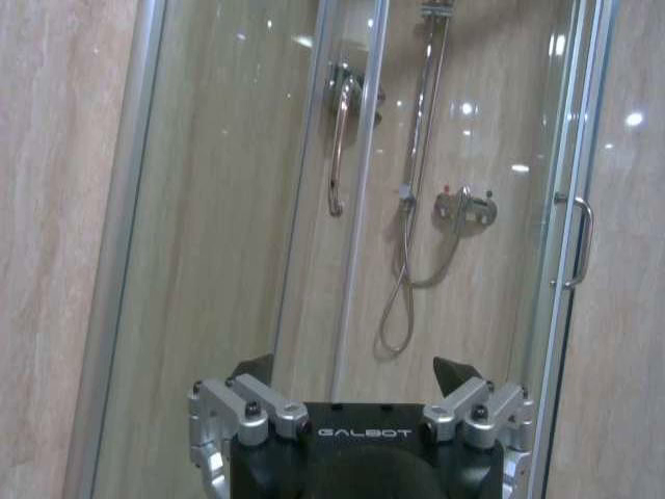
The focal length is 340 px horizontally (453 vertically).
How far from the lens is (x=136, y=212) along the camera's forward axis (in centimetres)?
65.8

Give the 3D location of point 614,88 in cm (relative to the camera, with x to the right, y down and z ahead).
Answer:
(87.3, -38.1, 107.4)

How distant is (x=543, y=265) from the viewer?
0.81m

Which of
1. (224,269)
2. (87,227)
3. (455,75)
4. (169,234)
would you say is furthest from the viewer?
(455,75)

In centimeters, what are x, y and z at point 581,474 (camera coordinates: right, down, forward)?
(75.3, 51.9, 104.7)

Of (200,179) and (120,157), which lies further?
(200,179)

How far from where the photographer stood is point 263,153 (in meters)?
1.06

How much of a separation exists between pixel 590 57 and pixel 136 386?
1.11 m

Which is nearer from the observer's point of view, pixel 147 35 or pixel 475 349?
pixel 147 35

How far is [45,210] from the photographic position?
1.808 feet

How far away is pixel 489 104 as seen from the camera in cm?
123.2

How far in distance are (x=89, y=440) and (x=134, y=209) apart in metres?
0.34

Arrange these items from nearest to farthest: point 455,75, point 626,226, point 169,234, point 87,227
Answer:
point 87,227 → point 169,234 → point 626,226 → point 455,75

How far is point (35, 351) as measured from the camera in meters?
0.56

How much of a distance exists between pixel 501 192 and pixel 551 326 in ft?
1.77

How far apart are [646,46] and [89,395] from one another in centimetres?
165.6

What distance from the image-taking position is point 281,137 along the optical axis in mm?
1138

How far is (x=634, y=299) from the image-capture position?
3.405 feet

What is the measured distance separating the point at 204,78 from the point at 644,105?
4.261 ft

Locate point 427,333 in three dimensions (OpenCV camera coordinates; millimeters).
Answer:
(328, 224, 1236)

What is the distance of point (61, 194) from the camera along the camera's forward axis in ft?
1.86

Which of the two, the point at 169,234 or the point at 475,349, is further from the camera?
the point at 475,349

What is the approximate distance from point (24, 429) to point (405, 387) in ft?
3.41
